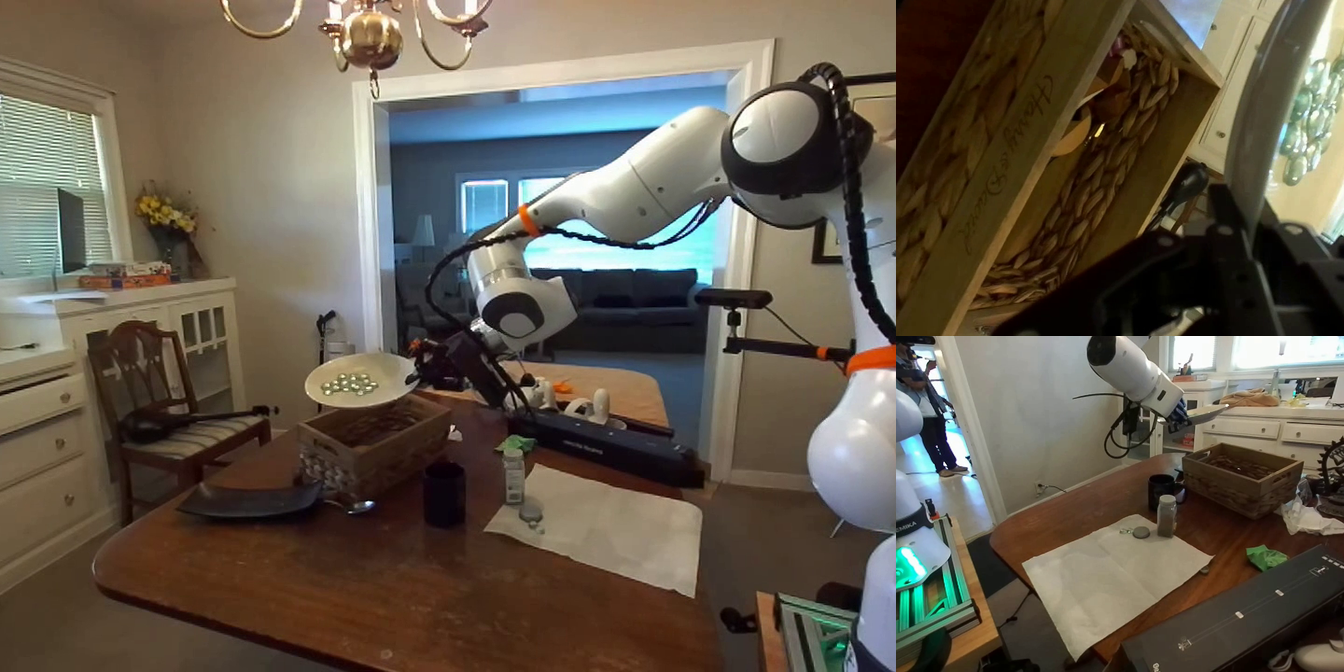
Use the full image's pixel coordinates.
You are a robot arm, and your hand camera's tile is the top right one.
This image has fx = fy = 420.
Q1. Compared with point (x=1055, y=276), is point (x=897, y=81) closer to the camera?
A1. Yes.

Q2. Compared with point (x=975, y=280), is point (x=1183, y=140) closer to the camera?
A2. No.

Q3. Compared with point (x=1342, y=46), is point (x=1002, y=130) closer to the camera?
A3. No.

Q4. distance from camera to point (x=1103, y=320)? I need it in cm. Round it. Just the number.
A4. 9

Q5. Let me check the distance from point (x=975, y=280) to point (x=1002, y=130). I need it in cm. Round it. Just the number.
A5. 10

Q6. What's the as-the-crow-flies distance from point (x=1055, y=276) to point (x=1183, y=140)? I need it in cm. Round it. Just the number.
A6. 20

Q7. Between point (x=1342, y=46) and point (x=897, y=81), how far is it? I need it in cm. Round it. Just the number.
A7. 28

